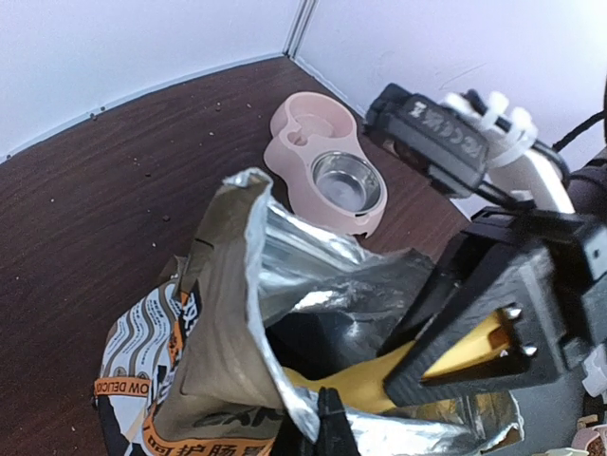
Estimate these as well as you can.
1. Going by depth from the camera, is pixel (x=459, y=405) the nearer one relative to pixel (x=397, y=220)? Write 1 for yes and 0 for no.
1
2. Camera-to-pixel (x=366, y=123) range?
Somewhere near 116 mm.
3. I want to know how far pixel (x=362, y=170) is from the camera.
I'd say 514 mm.
